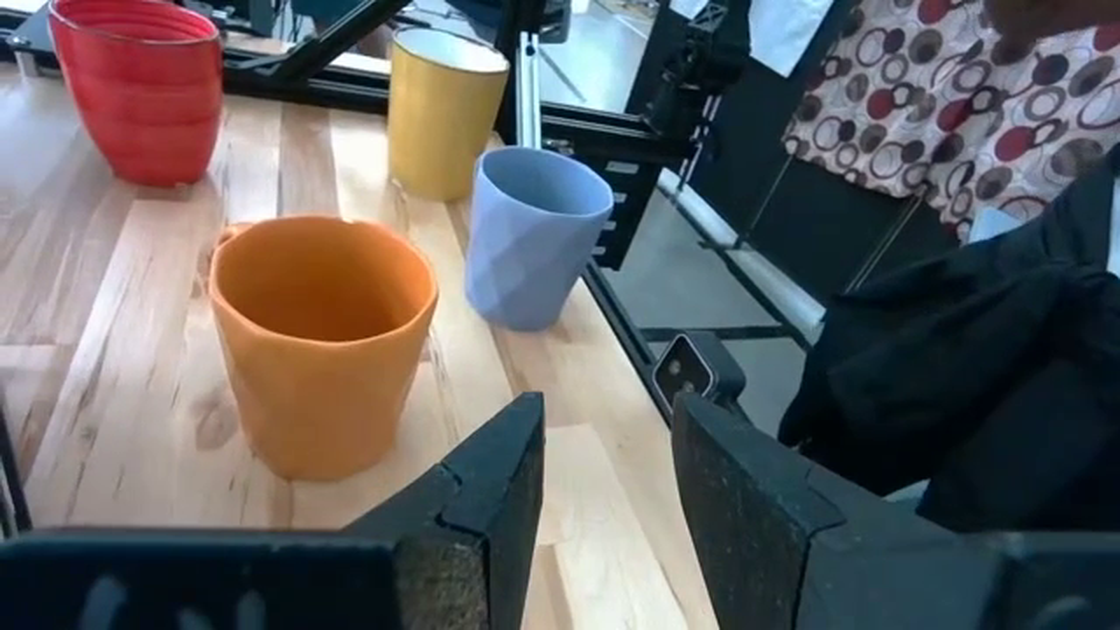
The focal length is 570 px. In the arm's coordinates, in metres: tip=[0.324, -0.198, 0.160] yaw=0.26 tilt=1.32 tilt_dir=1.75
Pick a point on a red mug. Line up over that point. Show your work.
Red mug: at (137, 46)
Spot straight below the gripper: below the image
Gap right in the image ≈ -0.262 m
Gap up in the image ≈ 0.293 m
Image right, in the arm's axes = (cos(yaw), sin(yaw)) = (cos(0.26), sin(0.26)) = (0.966, 0.257)
Image up, in the arm's axes = (-sin(yaw), cos(yaw)) = (-0.257, 0.966)
Move = gap right × image right + gap up × image up = -0.262 × (0.966, 0.257) + 0.293 × (-0.257, 0.966) = (-0.328, 0.216) m
Target = tip + move = (0.324, -0.198) + (-0.328, 0.216) = (-0.004, 0.018) m
Distance to move = √((-0.328)² + 0.216²) = 0.393 m
Lined up before the move (within 0.02 m)? 0.393 ≥ 0.02, so no
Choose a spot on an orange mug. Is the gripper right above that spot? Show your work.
Orange mug: at (324, 294)
Spot straight below the gripper: below the image
Gap right in the image ≈ -0.103 m
Gap up in the image ≈ 0.155 m
Image right, in the arm's axes = (cos(yaw), sin(yaw)) = (cos(0.26), sin(0.26)) = (0.966, 0.257)
Image up, in the arm's axes = (-sin(yaw), cos(yaw)) = (-0.257, 0.966)
Move = gap right × image right + gap up × image up = -0.103 × (0.966, 0.257) + 0.155 × (-0.257, 0.966) = (-0.139, 0.123) m
Target = tip + move = (0.324, -0.198) + (-0.139, 0.123) = (0.185, -0.075) m
Distance to move = √((-0.139)² + 0.123²) = 0.186 m
Lined up (within 0.02 m)? 0.186 ≥ 0.02, so no
